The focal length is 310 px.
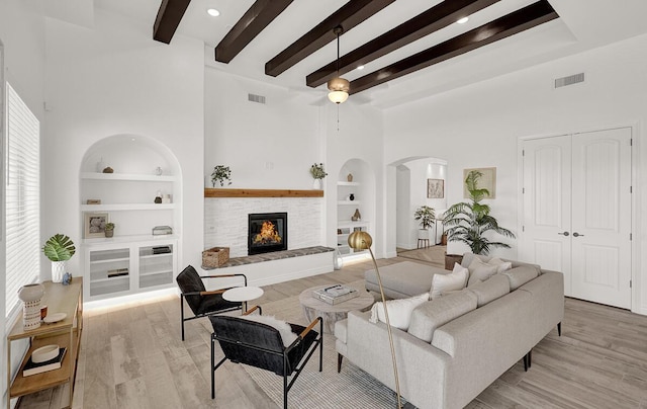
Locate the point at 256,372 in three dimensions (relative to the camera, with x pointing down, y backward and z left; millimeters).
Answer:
(1500, -2781, 603)

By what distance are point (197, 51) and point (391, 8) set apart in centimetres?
295

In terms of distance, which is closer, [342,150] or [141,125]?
[141,125]

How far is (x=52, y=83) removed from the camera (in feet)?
12.5

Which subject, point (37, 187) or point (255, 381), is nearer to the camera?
point (255, 381)

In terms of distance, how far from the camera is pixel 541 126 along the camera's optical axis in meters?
5.03

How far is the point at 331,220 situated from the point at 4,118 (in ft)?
17.3

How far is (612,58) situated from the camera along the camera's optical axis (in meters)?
4.33

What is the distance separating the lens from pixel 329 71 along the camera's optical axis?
5539mm

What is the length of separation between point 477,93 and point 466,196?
195 cm

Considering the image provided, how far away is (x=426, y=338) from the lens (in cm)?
211

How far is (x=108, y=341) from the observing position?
332 cm

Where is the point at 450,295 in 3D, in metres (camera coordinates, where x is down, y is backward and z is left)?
(0.71, -2.42, -0.99)

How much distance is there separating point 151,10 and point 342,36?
257 centimetres

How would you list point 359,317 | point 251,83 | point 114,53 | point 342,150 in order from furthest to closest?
point 342,150, point 251,83, point 114,53, point 359,317

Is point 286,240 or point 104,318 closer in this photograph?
point 104,318

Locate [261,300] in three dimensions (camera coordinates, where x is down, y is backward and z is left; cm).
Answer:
(144, -467, 94)

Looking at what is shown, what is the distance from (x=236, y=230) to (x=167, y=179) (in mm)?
1455

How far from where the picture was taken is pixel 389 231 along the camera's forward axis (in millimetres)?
7867

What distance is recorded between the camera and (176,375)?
2.73m

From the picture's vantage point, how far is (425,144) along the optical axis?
6.80 meters

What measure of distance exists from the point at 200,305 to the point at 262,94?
13.7ft

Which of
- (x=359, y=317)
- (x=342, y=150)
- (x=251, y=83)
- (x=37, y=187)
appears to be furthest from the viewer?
(x=342, y=150)
